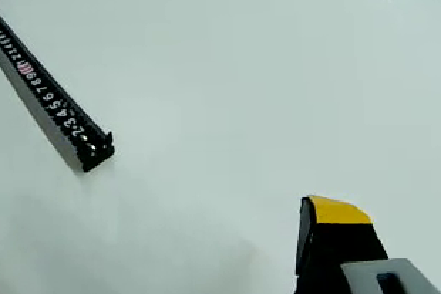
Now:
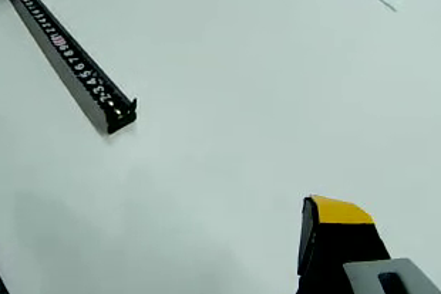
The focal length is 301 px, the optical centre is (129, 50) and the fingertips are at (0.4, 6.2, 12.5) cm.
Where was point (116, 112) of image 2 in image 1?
[91, 147]
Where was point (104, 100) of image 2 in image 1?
[77, 134]
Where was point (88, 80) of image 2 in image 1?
[59, 112]
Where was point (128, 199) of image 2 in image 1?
[111, 229]
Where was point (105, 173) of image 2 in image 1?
[84, 209]
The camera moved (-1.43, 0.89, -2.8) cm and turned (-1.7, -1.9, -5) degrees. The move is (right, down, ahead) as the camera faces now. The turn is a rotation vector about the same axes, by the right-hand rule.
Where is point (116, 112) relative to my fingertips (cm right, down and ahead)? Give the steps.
Match in image 1: (91, 147)
Lens distortion: too large to triangulate
Depth ≈ 21.2 cm
Right of the camera = (x - centre x) * depth / focal length = (116 - 129) * 21.2 / 301 = -0.9 cm
Down from the camera = (y - centre y) * depth / focal length = (112 - 50) * 21.2 / 301 = 4.4 cm
Offset = (right, down, depth) - fingertips = (-0.9, 4.4, 21.2) - (0.4, 6.2, 12.5) = (-1.3, -1.8, 8.7) cm
Would closing now pinch that exact spot? no
